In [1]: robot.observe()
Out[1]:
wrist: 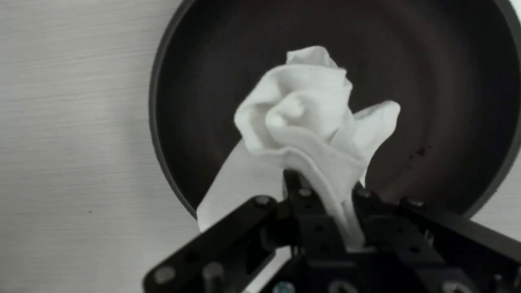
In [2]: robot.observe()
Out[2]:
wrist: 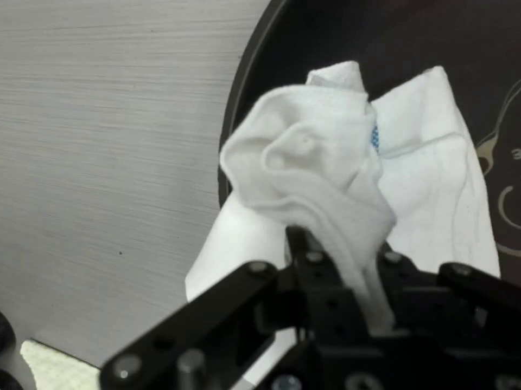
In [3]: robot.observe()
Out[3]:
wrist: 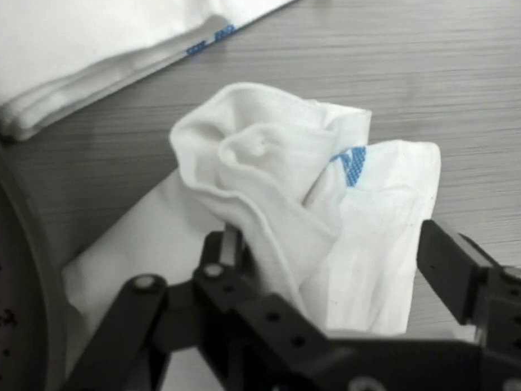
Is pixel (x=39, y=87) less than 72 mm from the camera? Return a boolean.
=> False
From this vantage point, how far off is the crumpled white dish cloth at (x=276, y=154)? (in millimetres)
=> 152 mm
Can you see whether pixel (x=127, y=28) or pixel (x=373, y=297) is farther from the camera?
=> Pixel (x=373, y=297)
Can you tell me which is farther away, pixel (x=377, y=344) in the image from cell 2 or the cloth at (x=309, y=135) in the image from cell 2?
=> The cloth at (x=309, y=135) in the image from cell 2
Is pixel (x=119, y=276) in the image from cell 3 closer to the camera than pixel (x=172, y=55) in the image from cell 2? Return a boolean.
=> True
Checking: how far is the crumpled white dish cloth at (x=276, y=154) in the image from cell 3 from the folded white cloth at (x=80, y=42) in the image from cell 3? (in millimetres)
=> 88 mm
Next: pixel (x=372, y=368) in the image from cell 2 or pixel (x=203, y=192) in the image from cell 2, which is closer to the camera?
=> Pixel (x=372, y=368) in the image from cell 2
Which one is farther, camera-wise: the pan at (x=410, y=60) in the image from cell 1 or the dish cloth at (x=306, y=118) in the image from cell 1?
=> The pan
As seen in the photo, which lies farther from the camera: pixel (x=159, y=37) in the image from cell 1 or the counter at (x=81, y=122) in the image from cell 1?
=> The counter at (x=81, y=122) in the image from cell 1
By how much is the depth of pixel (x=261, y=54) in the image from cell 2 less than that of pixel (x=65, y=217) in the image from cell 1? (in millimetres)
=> 220 mm
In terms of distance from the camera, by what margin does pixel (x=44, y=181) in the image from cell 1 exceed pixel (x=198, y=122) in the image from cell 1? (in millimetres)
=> 75 mm
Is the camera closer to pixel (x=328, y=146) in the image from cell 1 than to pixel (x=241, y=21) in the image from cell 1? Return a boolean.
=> True
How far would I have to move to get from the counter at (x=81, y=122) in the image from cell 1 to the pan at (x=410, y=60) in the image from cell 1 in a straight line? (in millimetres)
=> 360 mm
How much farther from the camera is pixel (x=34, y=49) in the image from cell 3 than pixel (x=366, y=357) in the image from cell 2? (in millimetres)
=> 77 mm
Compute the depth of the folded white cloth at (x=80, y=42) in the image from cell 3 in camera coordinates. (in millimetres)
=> 159 mm
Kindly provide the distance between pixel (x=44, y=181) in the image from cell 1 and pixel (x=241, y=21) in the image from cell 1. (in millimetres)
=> 332 mm
